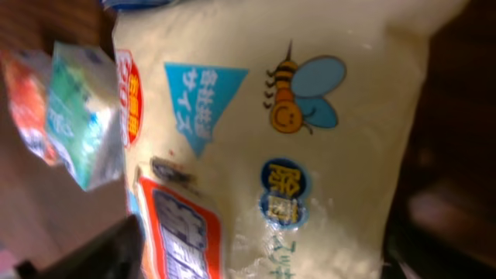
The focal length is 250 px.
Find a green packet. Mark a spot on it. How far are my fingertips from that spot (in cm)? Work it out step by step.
Where the fingertips would meet: pixel (245, 230), depth ≈ 9.5 cm
Green packet: pixel (83, 125), depth ≈ 13.1 cm
Forward = object depth - fingertip depth = 13.1 - 9.5 = 3.6 cm
Right of the fingertips ≈ -8.5 cm
Down from the fingertips ≈ -4.2 cm
Straight-line distance = sqrt(forward^2 + right^2 + down^2) = sqrt(3.6^2 + (-8.5)^2 + (-4.2)^2) = 10.1 cm
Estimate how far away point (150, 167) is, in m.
0.09
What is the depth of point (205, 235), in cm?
8.3
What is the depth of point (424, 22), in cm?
7.0
